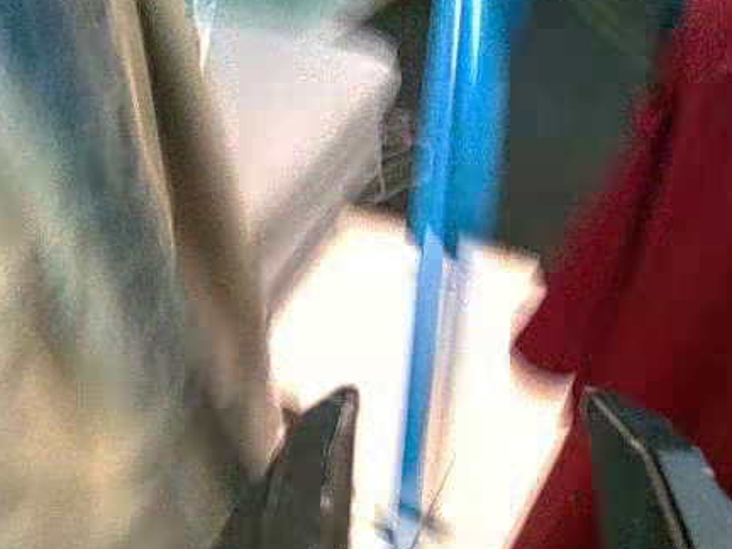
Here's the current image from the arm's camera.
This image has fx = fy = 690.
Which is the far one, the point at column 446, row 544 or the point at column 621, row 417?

The point at column 446, row 544

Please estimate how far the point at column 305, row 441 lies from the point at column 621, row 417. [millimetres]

44 mm

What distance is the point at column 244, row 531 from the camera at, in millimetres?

73 mm

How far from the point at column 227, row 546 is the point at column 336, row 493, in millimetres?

13 mm

